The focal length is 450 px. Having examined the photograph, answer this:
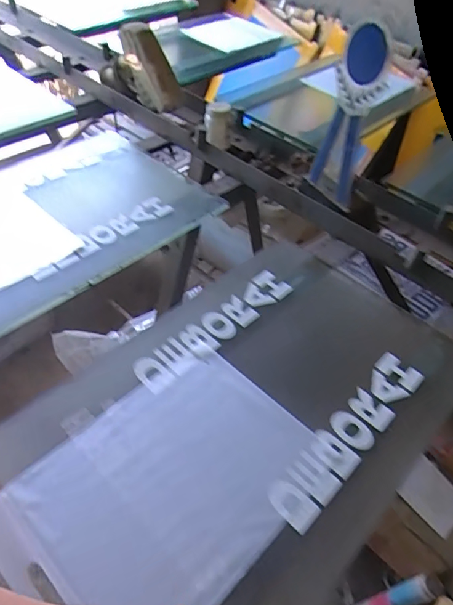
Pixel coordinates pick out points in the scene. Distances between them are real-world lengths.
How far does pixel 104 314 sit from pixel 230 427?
1198 mm

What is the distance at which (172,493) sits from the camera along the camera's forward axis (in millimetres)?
528

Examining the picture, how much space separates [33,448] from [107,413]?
11.0cm

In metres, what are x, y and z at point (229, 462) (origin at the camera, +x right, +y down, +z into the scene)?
(0.004, 0.199, 0.557)

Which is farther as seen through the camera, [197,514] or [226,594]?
[197,514]

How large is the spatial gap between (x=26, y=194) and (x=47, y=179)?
2.04 inches

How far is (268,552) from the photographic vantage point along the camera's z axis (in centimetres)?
49.1

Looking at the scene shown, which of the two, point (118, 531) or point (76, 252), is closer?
point (118, 531)

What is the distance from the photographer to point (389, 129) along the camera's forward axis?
77.60 inches

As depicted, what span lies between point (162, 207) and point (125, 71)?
2.052 ft

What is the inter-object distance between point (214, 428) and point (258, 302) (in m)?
0.240

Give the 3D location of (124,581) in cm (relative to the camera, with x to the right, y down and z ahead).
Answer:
(-10.7, 29.1, 46.7)

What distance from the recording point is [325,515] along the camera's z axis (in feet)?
1.714

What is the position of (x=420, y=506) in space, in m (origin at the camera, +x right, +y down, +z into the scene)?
(0.444, 0.468, 1.028)

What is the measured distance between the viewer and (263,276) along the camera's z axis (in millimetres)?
781

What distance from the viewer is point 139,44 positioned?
3.530 ft

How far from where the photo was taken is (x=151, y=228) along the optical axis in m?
0.871

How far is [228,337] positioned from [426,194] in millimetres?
658

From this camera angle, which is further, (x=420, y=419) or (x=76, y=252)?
(x=76, y=252)

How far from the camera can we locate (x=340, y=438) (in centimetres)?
58.3

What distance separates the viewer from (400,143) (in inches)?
75.22

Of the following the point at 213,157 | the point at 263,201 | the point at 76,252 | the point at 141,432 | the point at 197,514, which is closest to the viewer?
the point at 197,514

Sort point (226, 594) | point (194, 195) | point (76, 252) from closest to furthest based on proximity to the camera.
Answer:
1. point (226, 594)
2. point (76, 252)
3. point (194, 195)
